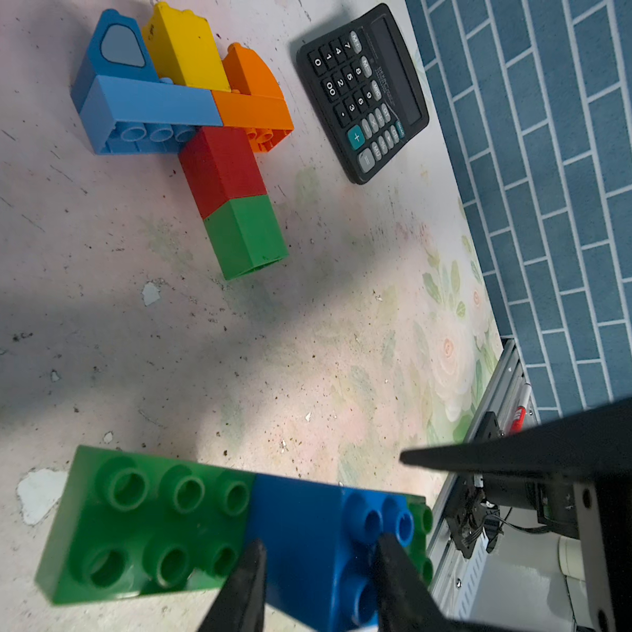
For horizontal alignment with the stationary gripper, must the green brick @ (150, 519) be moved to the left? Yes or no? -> No
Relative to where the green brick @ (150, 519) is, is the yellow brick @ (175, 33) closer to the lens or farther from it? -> farther
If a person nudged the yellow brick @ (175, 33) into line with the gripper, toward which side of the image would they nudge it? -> right
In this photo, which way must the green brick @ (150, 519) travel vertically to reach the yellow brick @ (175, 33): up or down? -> up
